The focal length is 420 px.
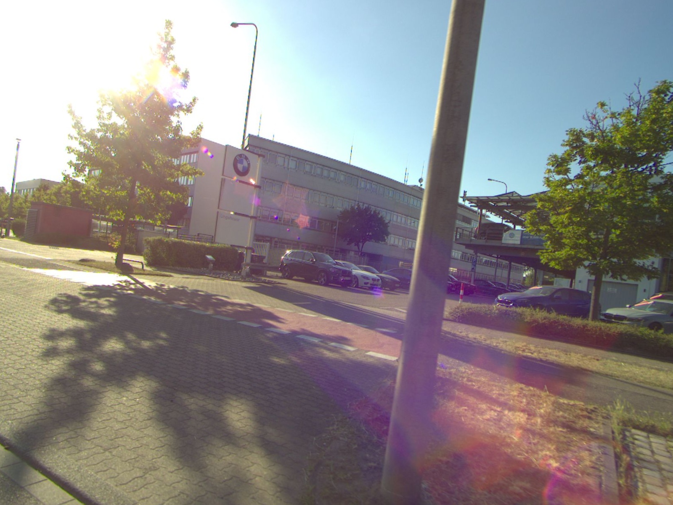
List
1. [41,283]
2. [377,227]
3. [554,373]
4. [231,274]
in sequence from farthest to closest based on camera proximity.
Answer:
[377,227]
[231,274]
[41,283]
[554,373]

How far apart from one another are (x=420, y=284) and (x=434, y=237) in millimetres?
281

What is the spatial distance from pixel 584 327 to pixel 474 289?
875 inches

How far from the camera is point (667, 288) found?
27262 millimetres

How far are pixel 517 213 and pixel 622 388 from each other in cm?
3522

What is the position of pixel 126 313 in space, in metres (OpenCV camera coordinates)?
(-3.94, 1.11, 7.62)

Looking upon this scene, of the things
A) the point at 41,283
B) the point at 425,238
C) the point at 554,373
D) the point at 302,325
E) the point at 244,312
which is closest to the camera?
the point at 425,238

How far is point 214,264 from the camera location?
869 inches

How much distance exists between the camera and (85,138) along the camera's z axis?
14.4 m

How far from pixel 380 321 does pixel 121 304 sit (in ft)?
20.2

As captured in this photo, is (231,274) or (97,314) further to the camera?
(231,274)

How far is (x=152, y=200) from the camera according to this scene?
55.7 feet

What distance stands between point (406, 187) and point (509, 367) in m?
65.9

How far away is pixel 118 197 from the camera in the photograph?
16.0 metres

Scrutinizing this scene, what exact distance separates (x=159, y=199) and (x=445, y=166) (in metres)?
15.9

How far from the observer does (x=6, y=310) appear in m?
6.74

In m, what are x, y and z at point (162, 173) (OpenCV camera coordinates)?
(-6.64, -2.89, 15.63)

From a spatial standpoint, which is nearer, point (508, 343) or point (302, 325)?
point (302, 325)

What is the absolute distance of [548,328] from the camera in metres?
11.7

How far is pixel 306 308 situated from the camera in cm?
1161

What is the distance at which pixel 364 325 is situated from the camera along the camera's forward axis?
9593 mm

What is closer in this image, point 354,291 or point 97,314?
point 97,314

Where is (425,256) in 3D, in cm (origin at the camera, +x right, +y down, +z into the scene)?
(53, 3, 247)
